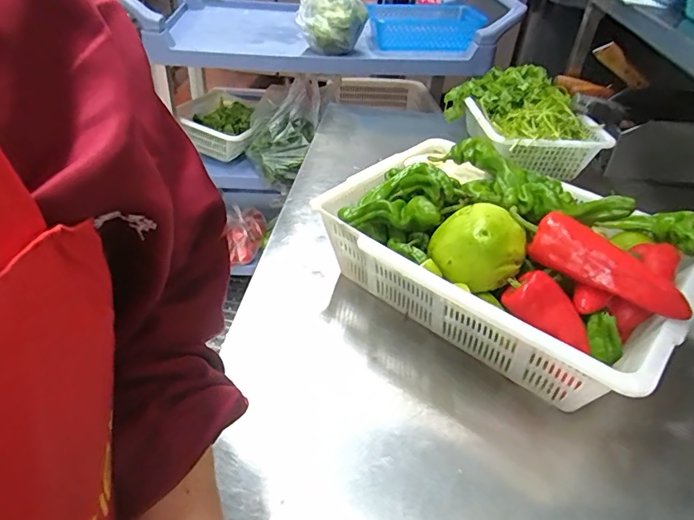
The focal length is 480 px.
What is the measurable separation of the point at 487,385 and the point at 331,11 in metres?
0.984

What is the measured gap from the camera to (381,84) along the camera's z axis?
1.816m

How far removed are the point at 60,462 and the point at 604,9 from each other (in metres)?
1.113

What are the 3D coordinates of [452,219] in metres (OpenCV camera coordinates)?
(0.113, -0.043, 0.524)

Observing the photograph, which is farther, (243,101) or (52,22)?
(243,101)

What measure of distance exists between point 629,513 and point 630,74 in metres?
0.780

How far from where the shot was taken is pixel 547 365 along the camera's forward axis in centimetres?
46.8

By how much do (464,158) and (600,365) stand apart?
327 millimetres

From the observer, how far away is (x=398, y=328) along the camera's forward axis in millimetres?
571

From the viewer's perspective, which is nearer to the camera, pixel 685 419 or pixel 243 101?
pixel 685 419

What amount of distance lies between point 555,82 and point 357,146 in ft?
1.550

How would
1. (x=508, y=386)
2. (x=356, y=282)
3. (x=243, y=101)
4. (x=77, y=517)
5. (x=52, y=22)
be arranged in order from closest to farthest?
(x=52, y=22) → (x=77, y=517) → (x=508, y=386) → (x=356, y=282) → (x=243, y=101)

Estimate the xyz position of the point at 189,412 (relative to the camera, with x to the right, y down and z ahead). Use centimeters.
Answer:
(-10.2, 9.9, 30.8)

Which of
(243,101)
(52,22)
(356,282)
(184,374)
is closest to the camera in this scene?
(52,22)

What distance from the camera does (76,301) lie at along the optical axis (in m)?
0.177

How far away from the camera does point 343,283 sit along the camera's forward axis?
62.5cm

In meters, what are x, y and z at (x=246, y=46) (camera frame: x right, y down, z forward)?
(-0.302, -0.640, 1.430)

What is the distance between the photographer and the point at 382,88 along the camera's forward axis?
1.800 meters

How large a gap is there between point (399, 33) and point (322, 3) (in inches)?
11.16

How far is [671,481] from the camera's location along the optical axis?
448 millimetres

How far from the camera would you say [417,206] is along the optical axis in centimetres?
54.4

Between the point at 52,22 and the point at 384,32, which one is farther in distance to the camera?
the point at 384,32

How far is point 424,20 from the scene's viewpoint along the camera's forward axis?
1.458m
